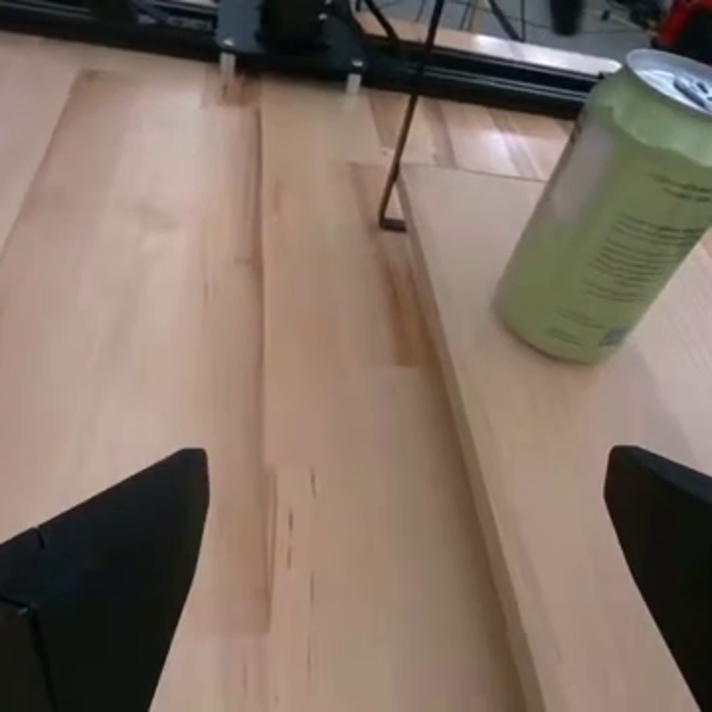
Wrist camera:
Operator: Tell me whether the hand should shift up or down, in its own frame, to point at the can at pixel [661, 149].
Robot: up
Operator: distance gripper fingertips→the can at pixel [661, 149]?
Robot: about 0.17m
